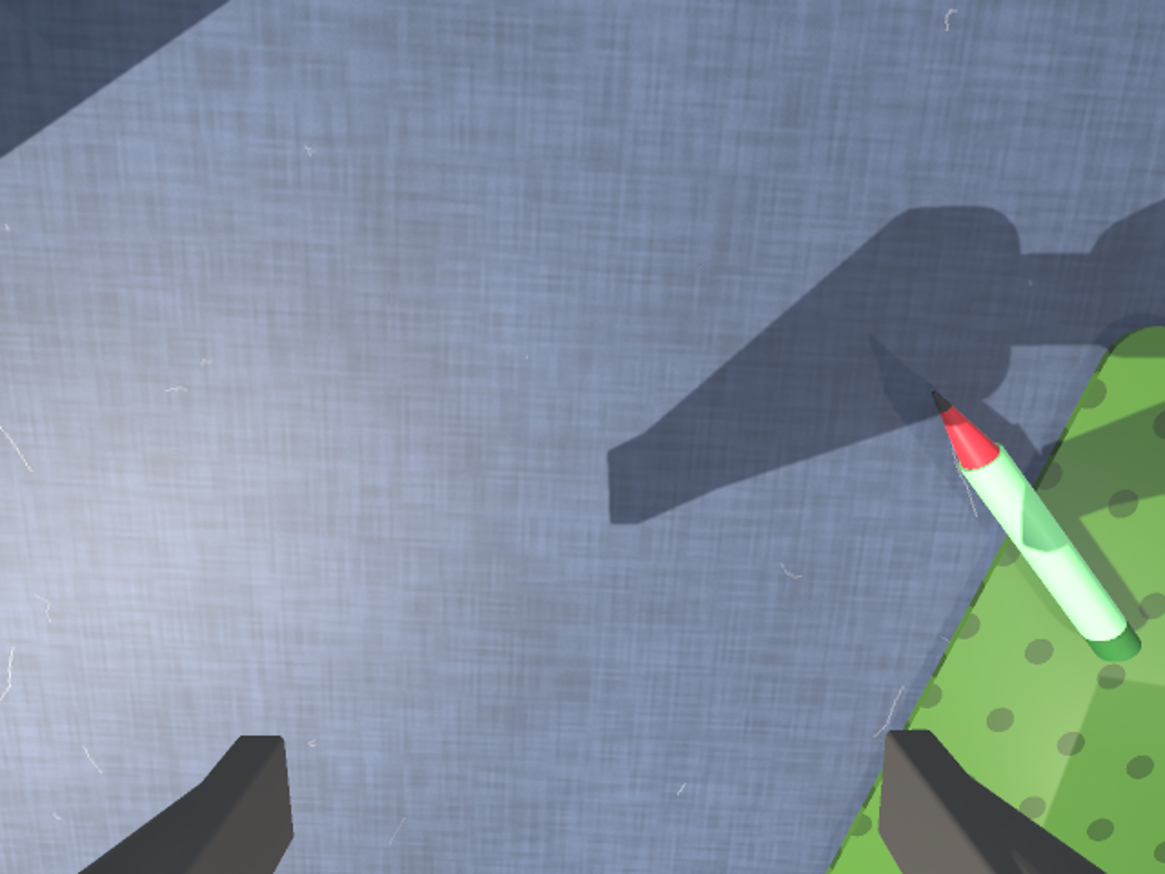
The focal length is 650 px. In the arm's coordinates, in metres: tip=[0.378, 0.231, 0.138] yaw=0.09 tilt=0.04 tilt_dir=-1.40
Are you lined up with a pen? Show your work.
Pen: at (1040, 538)
Spot straight below the gripper: (582, 581)
Offset right in the picture ≈ 0.108 m
Offset up in the picture ≈ 0.015 m
Picture right, in the arm's axes = (cos(yaw), sin(yaw)) = (cos(0.09), sin(0.09)) = (0.996, 0.090)
Picture up, in the arm's axes = (-sin(yaw), cos(yaw)) = (-0.090, 0.996)
Move = offset right × picture right + offset up × picture up = 0.108 × (0.996, 0.090) + 0.015 × (-0.090, 0.996) = (0.106, 0.025) m
Target = tip + move = (0.378, 0.231) + (0.106, 0.025) = (0.484, 0.256) m
Distance to move = √(0.106² + 0.025²) = 0.109 m
Lined up (within 0.02 m)? 0.109 ≥ 0.02, so no
